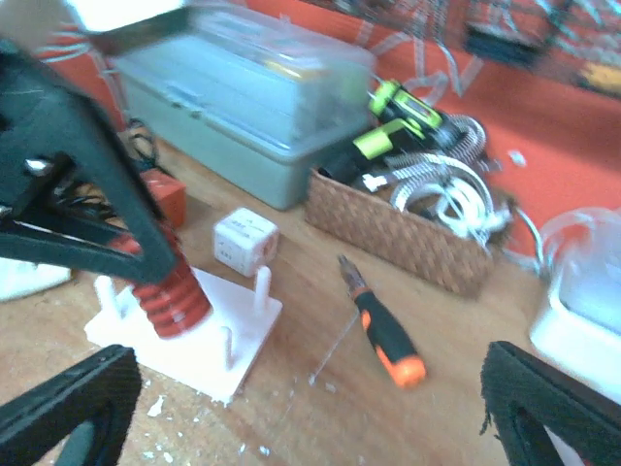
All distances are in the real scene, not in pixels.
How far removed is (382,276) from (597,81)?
11.96 inches

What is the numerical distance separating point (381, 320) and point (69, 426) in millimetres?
356

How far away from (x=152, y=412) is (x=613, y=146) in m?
0.60

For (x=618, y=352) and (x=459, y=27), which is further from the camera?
(x=459, y=27)

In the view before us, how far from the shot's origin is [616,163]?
18.67 inches

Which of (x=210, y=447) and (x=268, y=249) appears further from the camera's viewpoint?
(x=268, y=249)

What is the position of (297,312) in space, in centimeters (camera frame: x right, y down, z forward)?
(-1.1, 9.3, 43.3)

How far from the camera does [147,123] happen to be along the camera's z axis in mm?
693

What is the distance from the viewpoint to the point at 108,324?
36.3 centimetres

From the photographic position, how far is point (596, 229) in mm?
448

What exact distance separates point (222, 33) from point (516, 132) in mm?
435

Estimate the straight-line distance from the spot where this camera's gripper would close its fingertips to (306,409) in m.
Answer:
0.28

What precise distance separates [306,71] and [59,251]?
393 mm

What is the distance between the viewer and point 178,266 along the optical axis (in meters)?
0.17

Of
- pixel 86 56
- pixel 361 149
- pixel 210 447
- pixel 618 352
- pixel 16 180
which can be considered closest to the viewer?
pixel 16 180

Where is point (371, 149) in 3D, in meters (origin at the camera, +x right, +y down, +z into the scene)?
(0.088, -0.111, 0.518)

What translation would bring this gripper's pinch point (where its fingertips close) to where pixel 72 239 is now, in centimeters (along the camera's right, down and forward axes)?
(-10.1, -2.9, 6.3)

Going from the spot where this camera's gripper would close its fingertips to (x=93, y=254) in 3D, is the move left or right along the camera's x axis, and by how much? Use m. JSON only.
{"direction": "left", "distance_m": 0.084}

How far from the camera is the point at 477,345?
0.43 metres

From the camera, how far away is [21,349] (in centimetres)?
34.6

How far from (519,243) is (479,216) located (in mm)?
166

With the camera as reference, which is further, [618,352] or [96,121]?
[618,352]

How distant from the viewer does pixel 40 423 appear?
63 mm

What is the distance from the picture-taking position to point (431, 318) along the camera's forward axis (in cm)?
45.6

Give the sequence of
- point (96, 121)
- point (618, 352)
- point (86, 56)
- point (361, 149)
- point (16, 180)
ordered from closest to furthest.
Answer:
point (16, 180) < point (96, 121) < point (618, 352) < point (361, 149) < point (86, 56)

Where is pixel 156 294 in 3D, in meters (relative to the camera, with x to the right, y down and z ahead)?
(-0.066, 0.028, 0.164)

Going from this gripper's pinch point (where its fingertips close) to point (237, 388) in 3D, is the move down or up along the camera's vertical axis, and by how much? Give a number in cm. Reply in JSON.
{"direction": "down", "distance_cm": 10.9}
